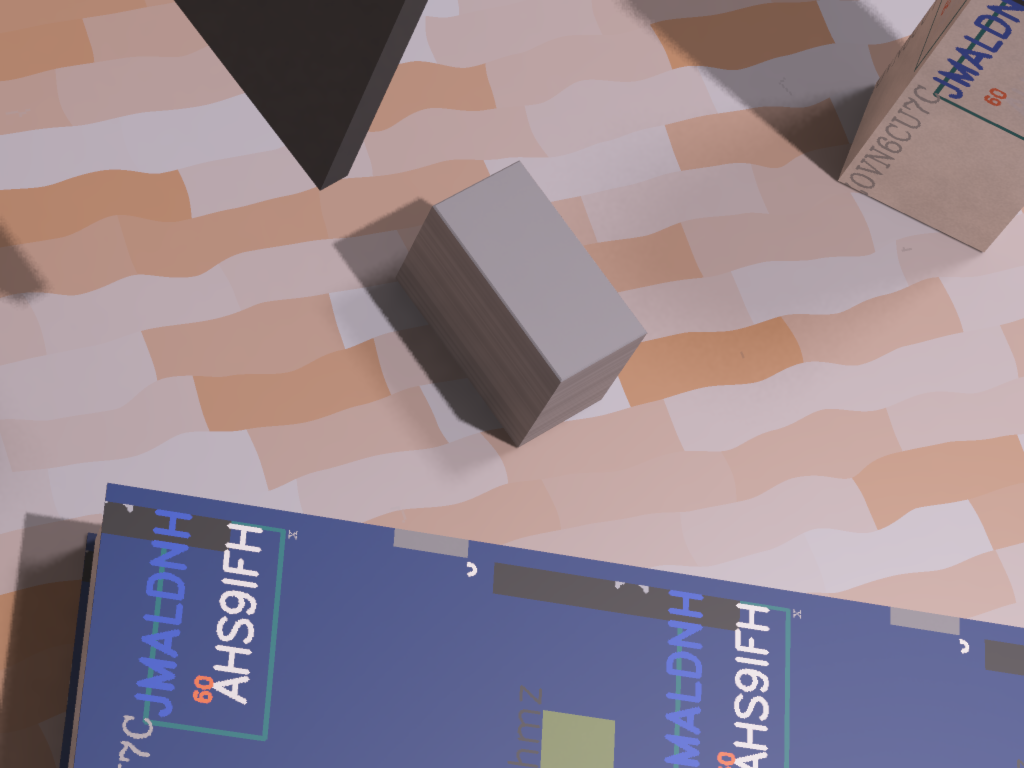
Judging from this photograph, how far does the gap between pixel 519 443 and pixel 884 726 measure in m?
0.12

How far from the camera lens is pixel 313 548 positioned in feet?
2.50

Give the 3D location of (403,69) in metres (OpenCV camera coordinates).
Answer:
(-0.030, -0.086, 0.866)

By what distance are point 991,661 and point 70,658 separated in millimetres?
230

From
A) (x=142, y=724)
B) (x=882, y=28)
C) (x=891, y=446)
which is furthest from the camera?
(x=882, y=28)

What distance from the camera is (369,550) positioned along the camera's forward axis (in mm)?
766

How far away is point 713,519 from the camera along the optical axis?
83.2 cm

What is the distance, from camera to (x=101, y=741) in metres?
0.73

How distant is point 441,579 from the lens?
76.7cm

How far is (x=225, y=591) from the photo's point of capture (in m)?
0.75

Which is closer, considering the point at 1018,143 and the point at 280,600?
the point at 280,600

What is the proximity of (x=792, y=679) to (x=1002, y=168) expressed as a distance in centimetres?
16.4

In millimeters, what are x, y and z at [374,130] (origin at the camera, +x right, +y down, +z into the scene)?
(-37, -68, 855)

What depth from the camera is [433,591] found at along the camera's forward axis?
0.77 m

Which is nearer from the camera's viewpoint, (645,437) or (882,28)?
(645,437)

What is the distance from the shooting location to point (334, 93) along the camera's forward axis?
0.69m

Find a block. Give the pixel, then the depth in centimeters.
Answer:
(519, 303), 79.6 centimeters

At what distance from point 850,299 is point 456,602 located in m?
0.17
